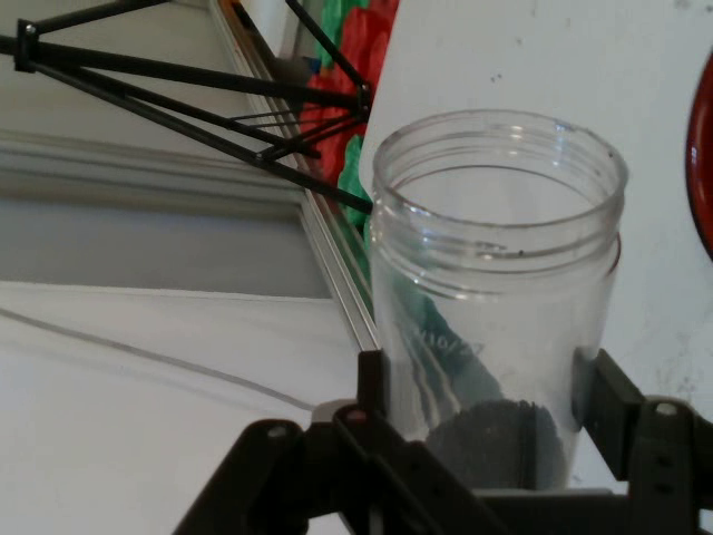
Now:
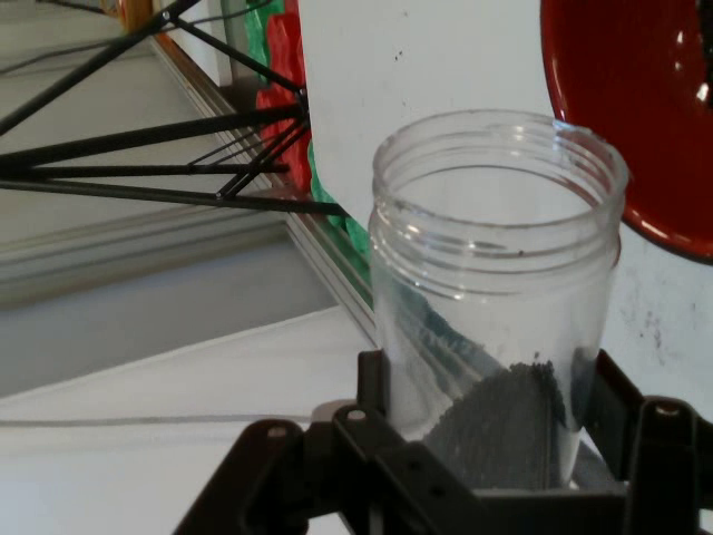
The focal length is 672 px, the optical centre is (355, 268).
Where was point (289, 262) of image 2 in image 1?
[292, 244]
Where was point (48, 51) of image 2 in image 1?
out of view
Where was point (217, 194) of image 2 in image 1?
[258, 154]
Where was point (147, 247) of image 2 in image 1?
[161, 185]
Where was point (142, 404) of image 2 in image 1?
[116, 329]
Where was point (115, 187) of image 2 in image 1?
[161, 114]
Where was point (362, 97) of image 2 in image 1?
[439, 106]
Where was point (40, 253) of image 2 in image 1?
[56, 155]
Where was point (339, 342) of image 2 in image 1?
[322, 334]
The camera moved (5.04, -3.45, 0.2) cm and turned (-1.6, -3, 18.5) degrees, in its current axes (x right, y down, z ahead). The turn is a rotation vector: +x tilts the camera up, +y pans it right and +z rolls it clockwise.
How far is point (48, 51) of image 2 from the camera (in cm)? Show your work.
Same point in image 1: out of view, so can't triangulate
Depth by eye ≈ 259.1 cm
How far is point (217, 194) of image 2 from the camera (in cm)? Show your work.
Same point in image 1: (258, 154)
Lens distortion: small
Without the rotation = (258, 154) rotated by (1.6, 3, -18.5) degrees = (259, 167)
Disparity in x = 259 − 217 = 42 px
Pixels from centre = 259 − 355 = -96 px
Depth = (focal length × move right − pixels from centre × move ahead) / disparity = (672 × 5.04 − (-96) × 0.2) / 42 = (3386.88 − (-19.2)) / 42 = 3406.08 / 42 = 81.1 cm
